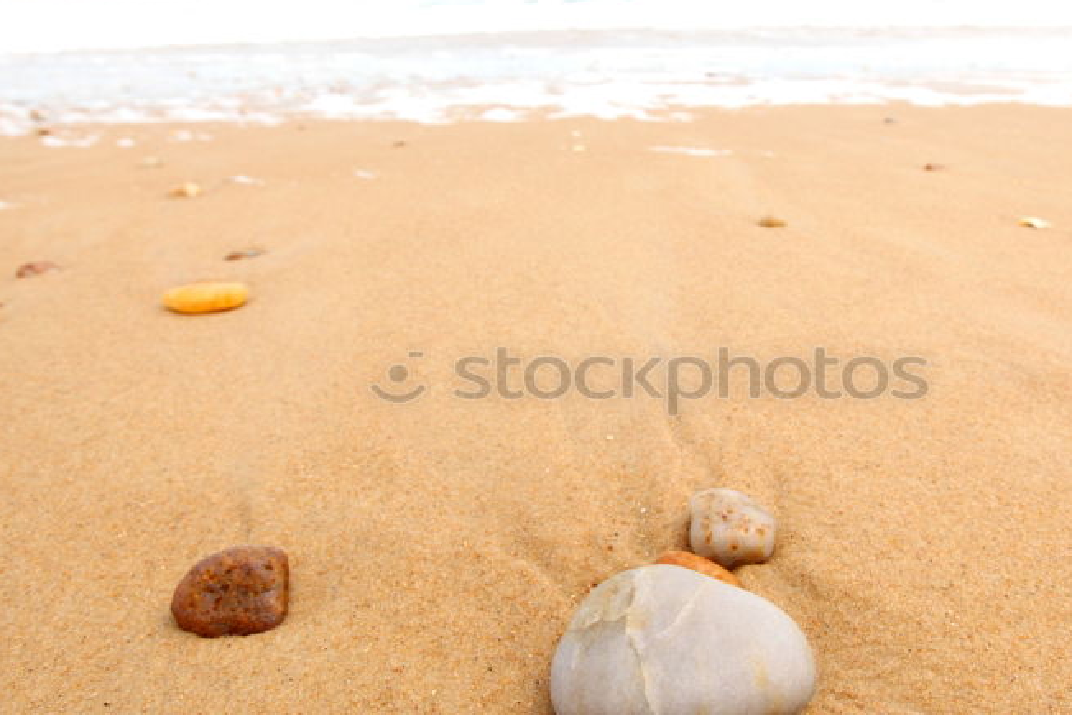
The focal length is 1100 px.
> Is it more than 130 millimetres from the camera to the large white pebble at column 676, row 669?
yes
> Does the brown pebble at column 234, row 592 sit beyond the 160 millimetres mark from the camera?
yes
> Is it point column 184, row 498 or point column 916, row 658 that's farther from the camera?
point column 184, row 498
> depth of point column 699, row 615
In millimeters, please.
320
